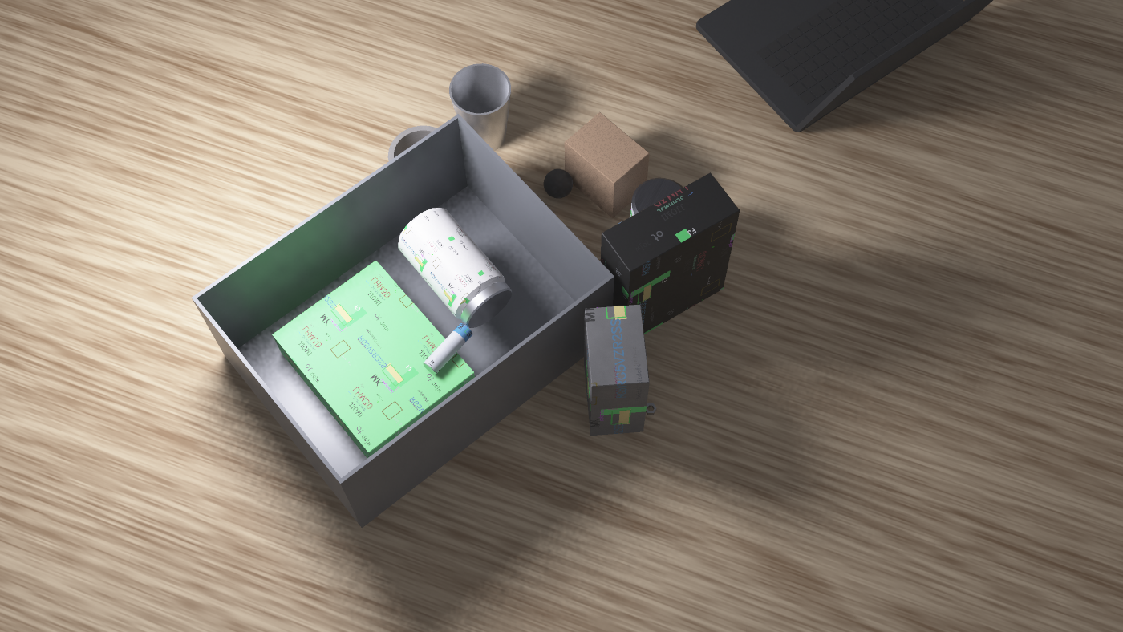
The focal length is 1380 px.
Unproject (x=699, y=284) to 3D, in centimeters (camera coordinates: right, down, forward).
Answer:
(17.6, -4.0, 175.2)

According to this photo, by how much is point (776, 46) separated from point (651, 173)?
10.72 inches

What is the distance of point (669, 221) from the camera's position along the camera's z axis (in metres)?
1.62

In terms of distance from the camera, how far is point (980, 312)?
1.80 metres

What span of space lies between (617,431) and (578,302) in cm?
19.5

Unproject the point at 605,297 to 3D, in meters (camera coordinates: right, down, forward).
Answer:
(0.053, -0.023, 1.665)

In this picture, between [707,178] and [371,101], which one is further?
[371,101]

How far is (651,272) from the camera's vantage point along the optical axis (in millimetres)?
1629

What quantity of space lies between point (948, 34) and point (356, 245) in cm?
90.1

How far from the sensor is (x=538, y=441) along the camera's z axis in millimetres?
1726

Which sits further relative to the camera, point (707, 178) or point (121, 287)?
point (121, 287)

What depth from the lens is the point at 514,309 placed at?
1802 mm

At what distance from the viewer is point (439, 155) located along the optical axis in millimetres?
1770

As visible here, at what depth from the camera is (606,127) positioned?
1.81 m

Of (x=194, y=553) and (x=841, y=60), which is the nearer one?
(x=194, y=553)

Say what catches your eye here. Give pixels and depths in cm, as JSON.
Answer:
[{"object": "box", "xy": [615, 369], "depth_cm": 159.1}]

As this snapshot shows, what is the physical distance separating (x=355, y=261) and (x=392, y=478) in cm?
33.8

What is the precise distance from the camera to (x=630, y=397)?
1621 millimetres
